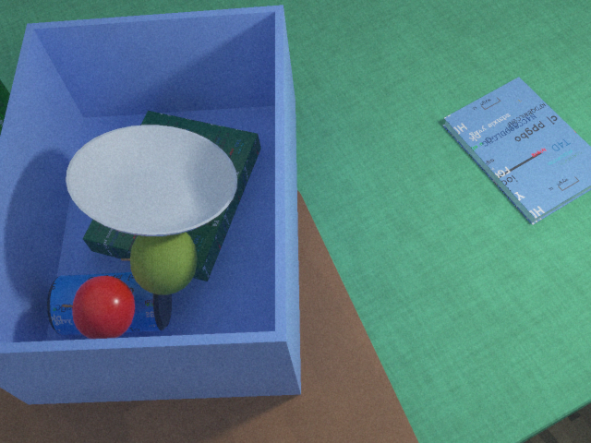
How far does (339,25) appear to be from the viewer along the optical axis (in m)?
1.00

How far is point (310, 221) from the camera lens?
844 millimetres

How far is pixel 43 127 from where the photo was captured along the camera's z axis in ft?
2.68

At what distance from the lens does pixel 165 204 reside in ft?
2.40

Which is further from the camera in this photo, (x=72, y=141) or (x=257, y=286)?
(x=72, y=141)

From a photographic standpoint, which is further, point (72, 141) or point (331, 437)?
point (72, 141)

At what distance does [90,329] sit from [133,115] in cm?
36.4

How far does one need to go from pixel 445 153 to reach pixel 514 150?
3.29 inches

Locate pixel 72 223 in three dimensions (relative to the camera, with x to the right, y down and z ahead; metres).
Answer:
(-0.279, 0.003, 0.867)

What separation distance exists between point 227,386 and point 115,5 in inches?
25.20

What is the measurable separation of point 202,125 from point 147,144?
12.1 centimetres

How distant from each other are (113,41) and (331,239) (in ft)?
1.15

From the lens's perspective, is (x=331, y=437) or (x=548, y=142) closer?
(x=331, y=437)

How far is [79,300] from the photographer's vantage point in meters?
0.68

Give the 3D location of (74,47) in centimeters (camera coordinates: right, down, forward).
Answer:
(-26.5, -20.8, 83.0)

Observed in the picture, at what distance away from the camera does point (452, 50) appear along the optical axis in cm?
96.0

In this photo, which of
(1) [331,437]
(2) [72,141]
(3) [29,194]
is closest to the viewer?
(1) [331,437]

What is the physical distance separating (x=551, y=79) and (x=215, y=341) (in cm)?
59.7

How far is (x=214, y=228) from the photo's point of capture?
2.649 feet

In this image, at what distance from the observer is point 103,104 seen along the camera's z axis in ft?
3.03

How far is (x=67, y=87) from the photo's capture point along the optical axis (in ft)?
2.93

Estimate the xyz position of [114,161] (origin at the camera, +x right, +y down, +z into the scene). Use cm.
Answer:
(-19.7, -6.6, 75.7)

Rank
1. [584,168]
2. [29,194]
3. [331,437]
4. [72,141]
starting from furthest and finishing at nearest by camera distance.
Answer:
[72,141] → [584,168] → [29,194] → [331,437]
